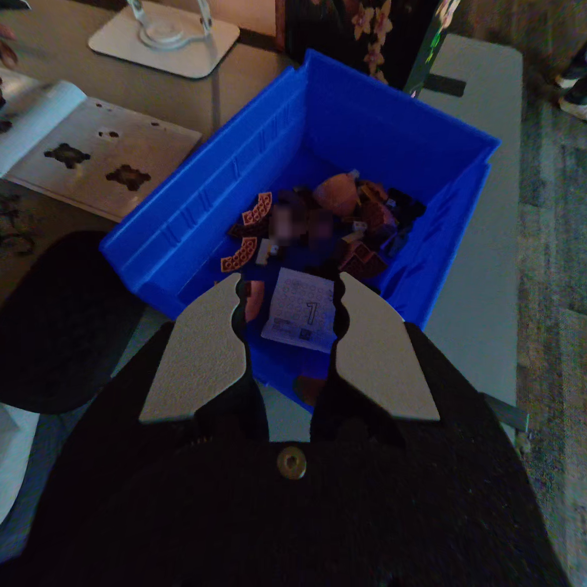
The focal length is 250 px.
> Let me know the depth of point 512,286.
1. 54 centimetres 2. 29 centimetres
2.
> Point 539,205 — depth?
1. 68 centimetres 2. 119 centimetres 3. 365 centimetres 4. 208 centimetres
2.
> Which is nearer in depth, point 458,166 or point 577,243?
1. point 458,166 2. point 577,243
1.
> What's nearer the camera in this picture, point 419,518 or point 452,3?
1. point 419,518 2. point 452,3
1.
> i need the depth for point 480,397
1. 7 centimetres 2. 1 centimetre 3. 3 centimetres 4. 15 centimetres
1.
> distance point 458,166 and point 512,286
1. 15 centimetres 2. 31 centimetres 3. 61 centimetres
1.
